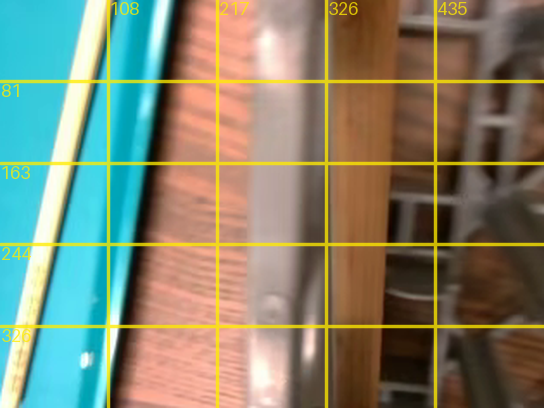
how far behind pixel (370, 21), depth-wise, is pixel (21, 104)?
Roughly 14.8 centimeters
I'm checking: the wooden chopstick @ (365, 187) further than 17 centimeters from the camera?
No
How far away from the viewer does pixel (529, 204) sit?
Roughly 18.1 centimeters
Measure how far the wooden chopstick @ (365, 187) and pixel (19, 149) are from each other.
Roughly 17.6 centimeters
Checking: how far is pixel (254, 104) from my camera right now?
Roughly 18.4 centimeters
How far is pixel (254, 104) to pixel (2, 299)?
Roughly 13.1 centimeters
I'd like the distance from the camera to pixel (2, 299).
Roughly 23.4 centimeters
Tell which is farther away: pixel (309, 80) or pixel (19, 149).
Pixel (19, 149)
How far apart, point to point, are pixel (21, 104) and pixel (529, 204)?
Roughly 17.8 centimeters
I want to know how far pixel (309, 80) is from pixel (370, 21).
Roughly 10.8 centimeters
